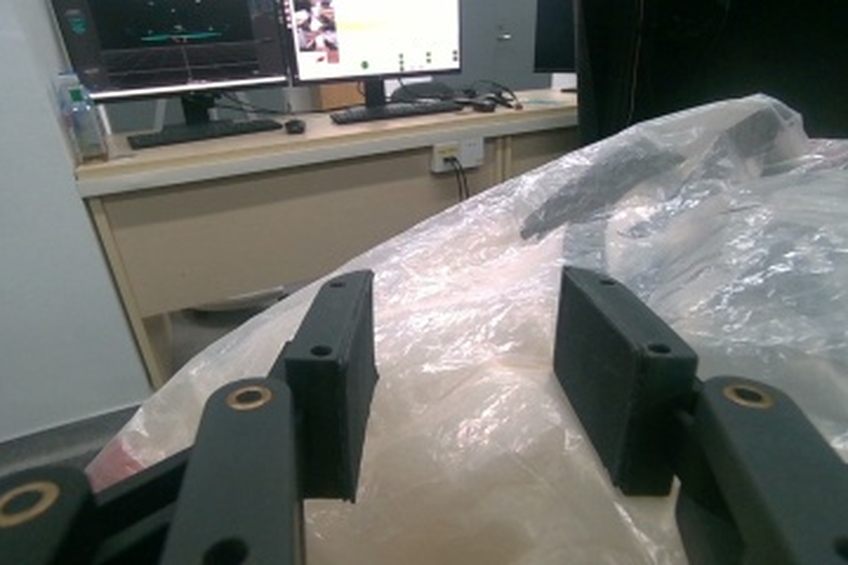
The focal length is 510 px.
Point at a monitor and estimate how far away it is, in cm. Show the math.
Pixel: (361, 41)
Edges: (290, 52), (460, 52)
Size in pixels = 460 - 290 = 170 px
Physical size ≈ 58.6 cm
Distance from the camera = focal length · physical size / size in pixels = 510 · 58.6 / 170 = 175.8 cm
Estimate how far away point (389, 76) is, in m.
1.758
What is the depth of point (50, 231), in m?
1.193
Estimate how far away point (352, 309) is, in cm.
8.8
